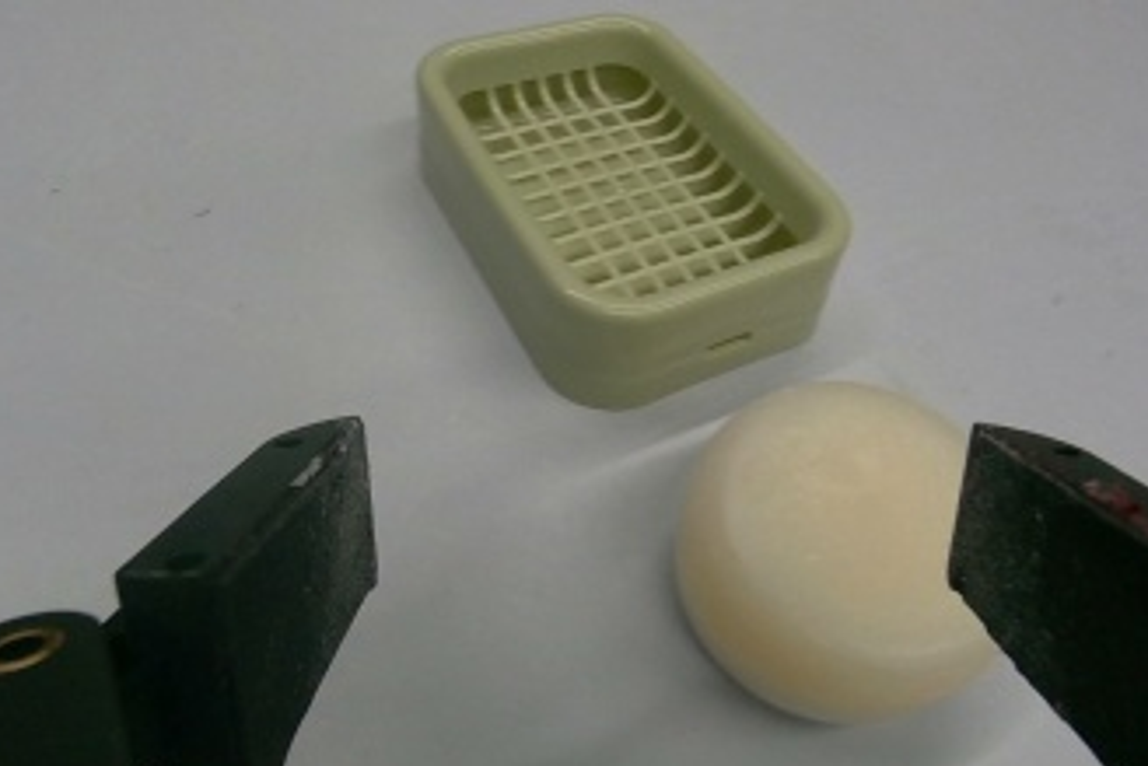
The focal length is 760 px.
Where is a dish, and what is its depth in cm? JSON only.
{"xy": [628, 197], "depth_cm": 21.5}
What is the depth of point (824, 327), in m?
0.217
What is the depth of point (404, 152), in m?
0.244
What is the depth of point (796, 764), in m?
0.149
